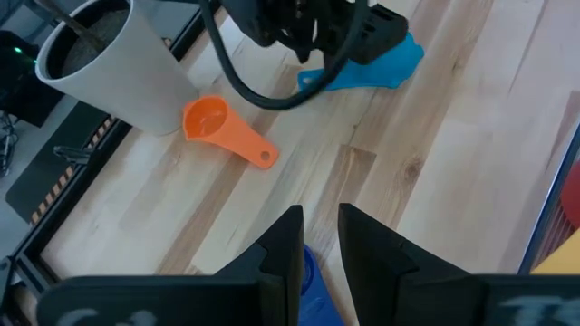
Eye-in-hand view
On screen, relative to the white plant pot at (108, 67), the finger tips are lower.
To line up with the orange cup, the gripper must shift left.
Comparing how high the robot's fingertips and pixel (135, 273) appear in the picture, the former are higher.
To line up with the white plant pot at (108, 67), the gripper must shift left.
